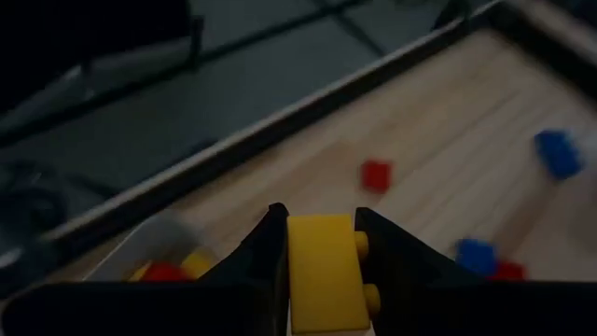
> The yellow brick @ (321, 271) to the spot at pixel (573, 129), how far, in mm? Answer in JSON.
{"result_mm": 568}
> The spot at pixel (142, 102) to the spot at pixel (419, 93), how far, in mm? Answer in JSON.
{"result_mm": 1345}
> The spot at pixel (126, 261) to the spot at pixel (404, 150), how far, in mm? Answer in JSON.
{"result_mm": 335}
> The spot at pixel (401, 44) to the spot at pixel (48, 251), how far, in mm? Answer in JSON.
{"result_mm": 1987}
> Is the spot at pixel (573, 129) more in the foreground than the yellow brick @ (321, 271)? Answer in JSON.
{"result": false}
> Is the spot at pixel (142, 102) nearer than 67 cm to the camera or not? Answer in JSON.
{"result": false}
